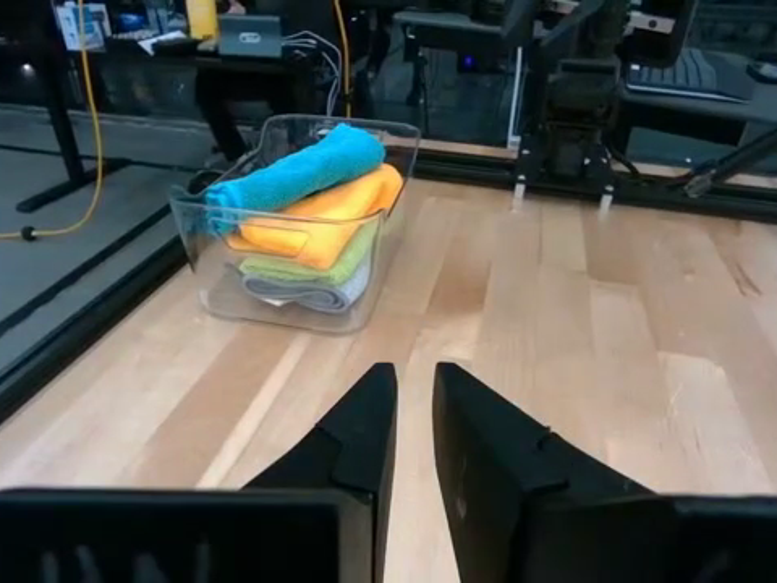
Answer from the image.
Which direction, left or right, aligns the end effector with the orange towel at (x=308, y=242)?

left

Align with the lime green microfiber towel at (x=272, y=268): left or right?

left

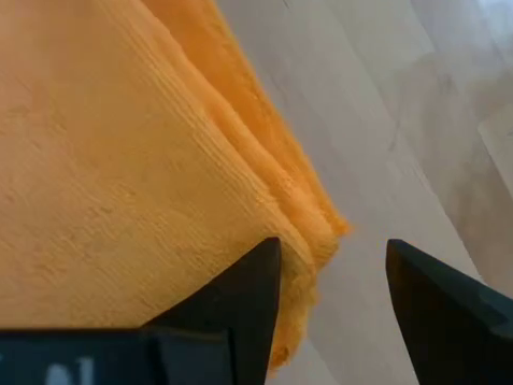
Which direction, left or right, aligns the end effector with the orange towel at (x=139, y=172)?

left

